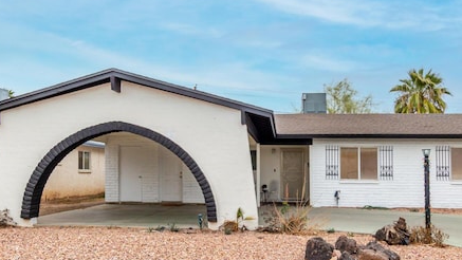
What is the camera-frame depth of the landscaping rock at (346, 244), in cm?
574.2
